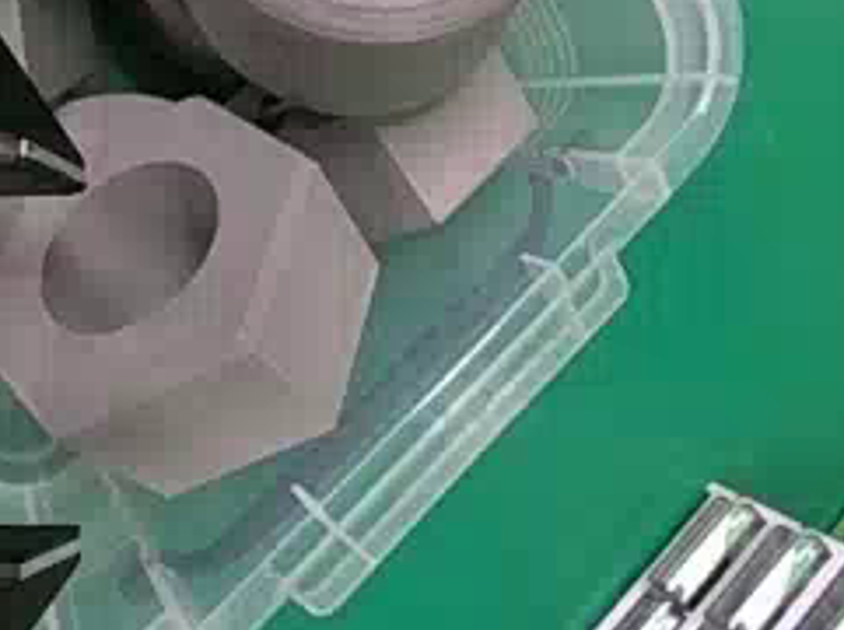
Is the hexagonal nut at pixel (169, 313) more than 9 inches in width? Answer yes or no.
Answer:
No
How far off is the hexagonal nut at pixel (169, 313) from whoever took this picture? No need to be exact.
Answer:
About 17 centimeters
